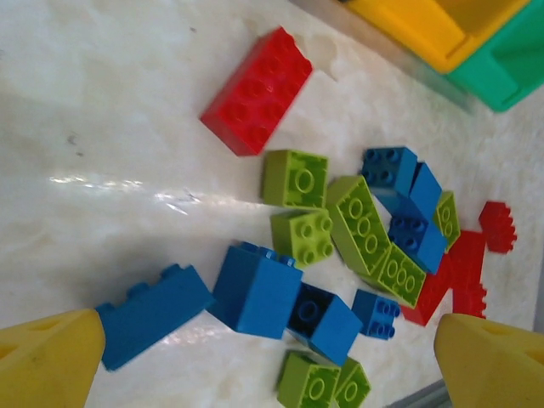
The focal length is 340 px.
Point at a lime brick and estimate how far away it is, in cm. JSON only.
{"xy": [301, 234], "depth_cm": 19.1}
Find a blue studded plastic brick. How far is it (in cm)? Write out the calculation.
Pixel: (154, 310)
Opposite edges: (131, 288), (162, 336)
Size in the image = √((162 - 131)² + (336 - 288)²) = 57 px
True size ≈ 2.4 cm
Depth = focal length × true size / size in the image = 340 × 2.4 / 57 = 14.3 cm
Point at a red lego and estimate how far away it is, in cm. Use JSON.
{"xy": [244, 114], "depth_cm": 16.4}
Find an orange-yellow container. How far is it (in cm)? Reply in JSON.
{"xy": [444, 31], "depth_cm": 22.9}
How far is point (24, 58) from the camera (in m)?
0.127
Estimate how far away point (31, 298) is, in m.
0.134
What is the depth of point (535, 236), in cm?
53.6
